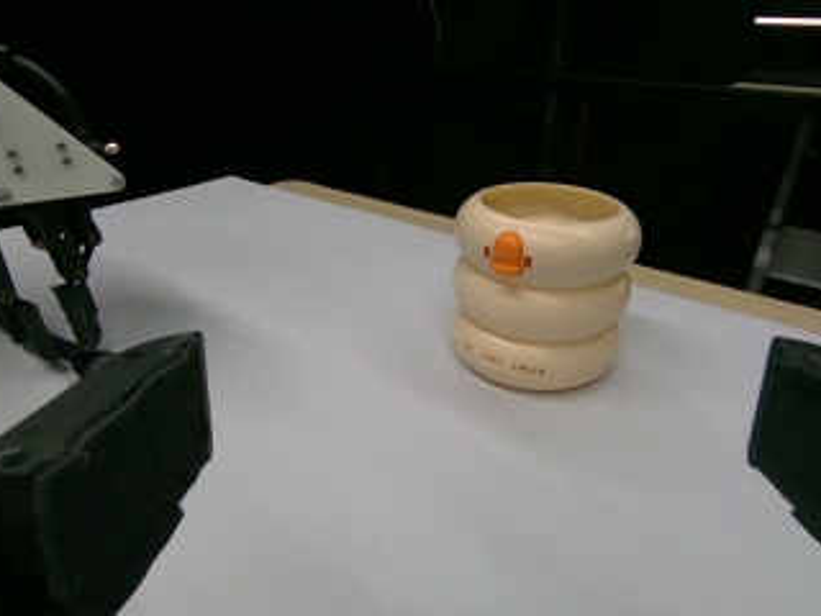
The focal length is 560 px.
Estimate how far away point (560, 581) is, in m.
0.210
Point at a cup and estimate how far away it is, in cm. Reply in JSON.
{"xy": [545, 291], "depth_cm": 28.5}
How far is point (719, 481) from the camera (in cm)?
25.6
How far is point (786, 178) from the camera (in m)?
1.411
